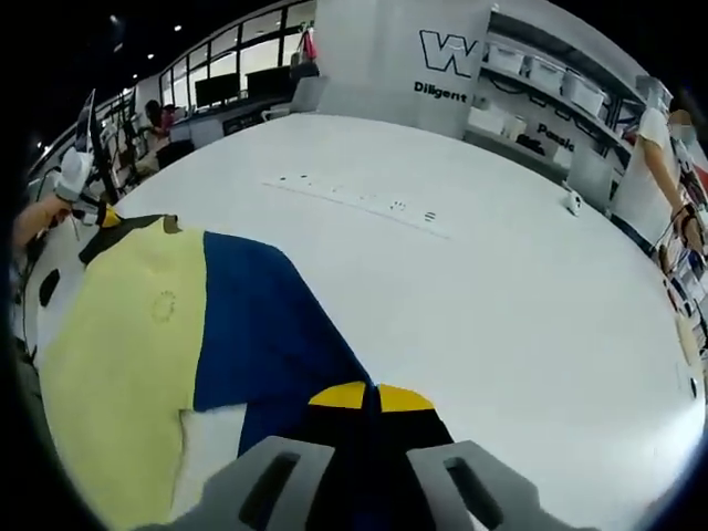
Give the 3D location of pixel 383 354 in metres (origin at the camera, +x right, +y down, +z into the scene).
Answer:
(0.011, 0.055, 0.159)

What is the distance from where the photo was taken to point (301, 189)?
0.304 meters

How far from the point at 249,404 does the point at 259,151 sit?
1.694ft

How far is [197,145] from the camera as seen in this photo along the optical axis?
4.990ft

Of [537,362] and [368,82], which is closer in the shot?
[537,362]

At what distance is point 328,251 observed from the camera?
223mm

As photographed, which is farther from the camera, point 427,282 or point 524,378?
point 427,282

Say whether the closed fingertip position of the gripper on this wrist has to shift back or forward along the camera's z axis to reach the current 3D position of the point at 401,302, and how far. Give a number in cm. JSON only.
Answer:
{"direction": "forward", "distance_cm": 6.3}

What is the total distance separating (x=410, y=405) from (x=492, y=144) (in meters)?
2.029

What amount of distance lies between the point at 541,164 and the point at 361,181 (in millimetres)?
1894

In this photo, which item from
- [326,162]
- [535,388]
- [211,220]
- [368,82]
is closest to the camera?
[535,388]

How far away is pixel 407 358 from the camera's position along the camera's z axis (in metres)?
0.158

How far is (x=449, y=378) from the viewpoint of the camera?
0.148 meters

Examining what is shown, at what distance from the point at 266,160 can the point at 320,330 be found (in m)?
0.395

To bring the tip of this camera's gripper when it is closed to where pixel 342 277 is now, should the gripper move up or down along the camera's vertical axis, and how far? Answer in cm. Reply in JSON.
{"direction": "up", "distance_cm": 5.6}

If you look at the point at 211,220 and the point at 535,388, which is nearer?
the point at 535,388

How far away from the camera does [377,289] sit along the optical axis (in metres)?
0.197

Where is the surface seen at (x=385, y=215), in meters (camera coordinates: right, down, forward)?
(0.021, -0.075, 0.275)

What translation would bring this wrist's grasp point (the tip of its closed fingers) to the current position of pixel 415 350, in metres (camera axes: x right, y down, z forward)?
(0.023, -0.002, 0.035)

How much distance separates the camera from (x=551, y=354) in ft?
0.527

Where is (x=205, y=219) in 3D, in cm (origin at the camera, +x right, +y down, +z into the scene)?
(-21.7, -7.7, 24.9)

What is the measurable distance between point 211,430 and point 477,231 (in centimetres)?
33.9

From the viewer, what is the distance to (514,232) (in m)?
0.289

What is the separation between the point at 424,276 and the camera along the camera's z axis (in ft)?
0.698

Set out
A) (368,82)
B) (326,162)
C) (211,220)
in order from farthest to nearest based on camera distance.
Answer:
(368,82)
(326,162)
(211,220)

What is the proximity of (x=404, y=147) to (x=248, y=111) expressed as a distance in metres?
1.959

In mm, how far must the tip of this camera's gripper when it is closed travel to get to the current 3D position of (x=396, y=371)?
26
